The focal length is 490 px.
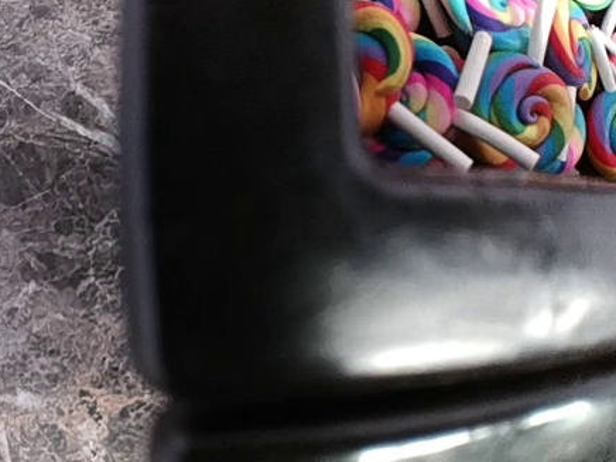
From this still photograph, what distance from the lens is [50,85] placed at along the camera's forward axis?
133mm

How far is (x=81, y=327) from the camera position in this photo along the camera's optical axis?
0.14 metres

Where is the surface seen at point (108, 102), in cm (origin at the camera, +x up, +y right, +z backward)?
(4.1, -6.1, -13.7)

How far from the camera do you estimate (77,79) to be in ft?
0.44

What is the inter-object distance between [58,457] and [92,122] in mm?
110

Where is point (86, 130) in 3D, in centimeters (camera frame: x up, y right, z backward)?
(3.2, -6.7, -13.6)

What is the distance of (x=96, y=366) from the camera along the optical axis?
5.37 inches

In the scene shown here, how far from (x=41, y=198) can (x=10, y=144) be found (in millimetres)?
21

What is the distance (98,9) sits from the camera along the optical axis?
0.448 ft

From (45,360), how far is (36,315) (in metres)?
0.01

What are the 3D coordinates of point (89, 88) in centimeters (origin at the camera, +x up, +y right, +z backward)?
(4.6, -6.7, -13.6)

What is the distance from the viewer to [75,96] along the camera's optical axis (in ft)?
0.44

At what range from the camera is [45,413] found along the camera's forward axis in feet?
0.43

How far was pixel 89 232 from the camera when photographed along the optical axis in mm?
136

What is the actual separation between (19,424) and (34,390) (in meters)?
0.01

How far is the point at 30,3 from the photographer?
0.13 metres
